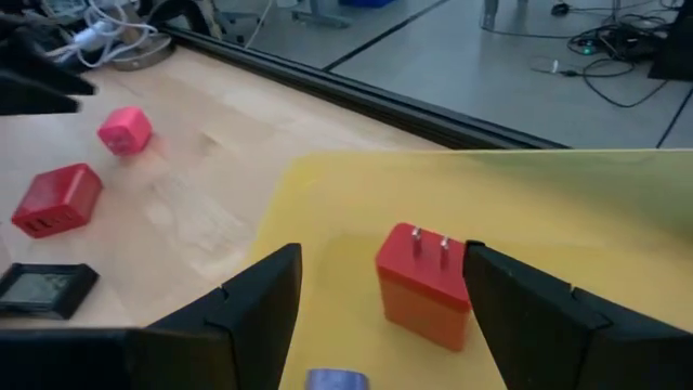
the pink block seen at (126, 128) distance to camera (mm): 341
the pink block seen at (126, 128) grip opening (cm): 5.1
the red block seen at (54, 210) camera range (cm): 27.6
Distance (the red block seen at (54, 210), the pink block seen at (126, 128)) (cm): 10.3
